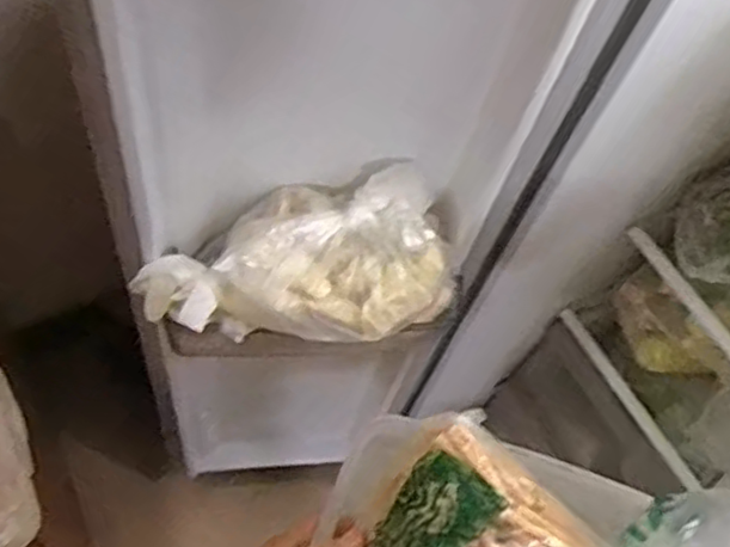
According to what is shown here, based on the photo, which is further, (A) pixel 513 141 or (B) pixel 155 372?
(B) pixel 155 372

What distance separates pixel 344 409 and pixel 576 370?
0.44 metres

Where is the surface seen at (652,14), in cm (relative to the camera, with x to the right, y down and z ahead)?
(21.3, -19.2, 58.5)

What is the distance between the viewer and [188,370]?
1.16m

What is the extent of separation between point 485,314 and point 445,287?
32.6 centimetres

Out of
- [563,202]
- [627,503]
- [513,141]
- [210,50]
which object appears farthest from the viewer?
[563,202]

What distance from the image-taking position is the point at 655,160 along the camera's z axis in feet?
2.50

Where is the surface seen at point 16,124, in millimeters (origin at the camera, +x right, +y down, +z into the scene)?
(-472, -201, 993)

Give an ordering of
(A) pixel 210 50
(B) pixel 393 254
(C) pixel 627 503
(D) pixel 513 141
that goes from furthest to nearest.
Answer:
(B) pixel 393 254 > (D) pixel 513 141 > (A) pixel 210 50 > (C) pixel 627 503

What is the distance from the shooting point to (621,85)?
2.133 feet

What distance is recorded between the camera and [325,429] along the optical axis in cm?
136.0

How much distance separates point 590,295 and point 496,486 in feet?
2.25

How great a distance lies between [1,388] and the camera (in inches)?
25.23

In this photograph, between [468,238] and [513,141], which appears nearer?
[513,141]

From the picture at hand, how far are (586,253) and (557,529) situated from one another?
559 mm

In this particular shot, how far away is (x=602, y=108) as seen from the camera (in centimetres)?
67.2

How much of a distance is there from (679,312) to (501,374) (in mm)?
331

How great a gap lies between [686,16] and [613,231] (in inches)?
12.60

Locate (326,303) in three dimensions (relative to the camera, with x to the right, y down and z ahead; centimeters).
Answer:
(-3.3, 2.6, 65.5)

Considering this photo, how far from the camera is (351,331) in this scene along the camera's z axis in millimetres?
666

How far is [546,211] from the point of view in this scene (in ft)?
2.62

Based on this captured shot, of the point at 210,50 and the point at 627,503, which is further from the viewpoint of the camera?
the point at 210,50

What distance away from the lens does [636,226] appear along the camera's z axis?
873mm
